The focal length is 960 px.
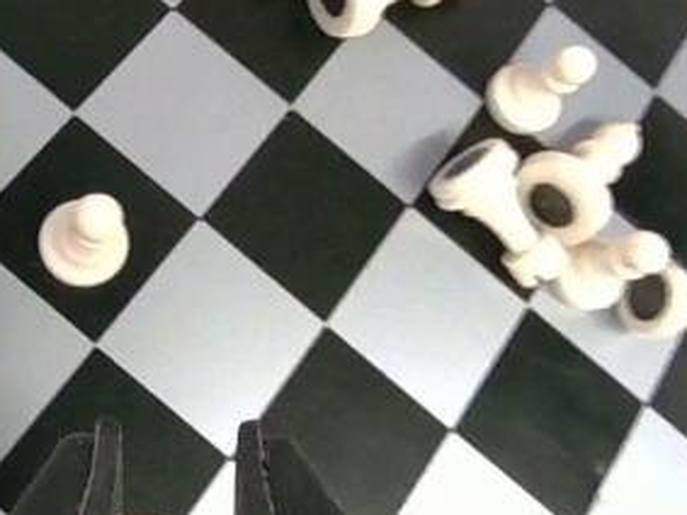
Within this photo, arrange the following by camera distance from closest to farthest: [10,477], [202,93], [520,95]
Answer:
[10,477] → [202,93] → [520,95]

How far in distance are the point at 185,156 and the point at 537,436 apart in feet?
0.288

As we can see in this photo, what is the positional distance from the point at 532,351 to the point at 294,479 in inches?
5.01

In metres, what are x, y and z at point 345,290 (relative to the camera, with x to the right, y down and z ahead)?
(0.000, 0.006, 0.190)

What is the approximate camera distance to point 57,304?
0.167 m

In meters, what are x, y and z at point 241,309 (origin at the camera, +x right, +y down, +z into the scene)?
(-0.019, 0.010, 0.180)

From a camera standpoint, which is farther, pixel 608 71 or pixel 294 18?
pixel 608 71

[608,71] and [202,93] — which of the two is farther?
[608,71]

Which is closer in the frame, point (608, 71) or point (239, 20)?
point (239, 20)

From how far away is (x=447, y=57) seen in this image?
0.693ft

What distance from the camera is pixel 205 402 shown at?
17.4 centimetres

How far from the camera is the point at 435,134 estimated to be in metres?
0.206

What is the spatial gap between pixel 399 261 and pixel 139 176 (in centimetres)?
5.5

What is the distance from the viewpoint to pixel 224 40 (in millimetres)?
192

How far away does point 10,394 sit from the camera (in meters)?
0.161

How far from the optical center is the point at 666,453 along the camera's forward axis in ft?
0.687

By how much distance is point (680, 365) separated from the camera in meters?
0.216

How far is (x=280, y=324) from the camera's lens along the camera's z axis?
0.600 ft

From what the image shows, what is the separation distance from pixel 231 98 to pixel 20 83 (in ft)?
0.138

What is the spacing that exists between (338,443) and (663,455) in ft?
0.230

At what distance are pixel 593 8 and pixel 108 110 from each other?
119 mm

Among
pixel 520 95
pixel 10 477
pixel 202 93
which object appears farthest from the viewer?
pixel 520 95

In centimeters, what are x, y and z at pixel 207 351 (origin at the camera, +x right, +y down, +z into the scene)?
(-2.5, 1.7, 17.6)
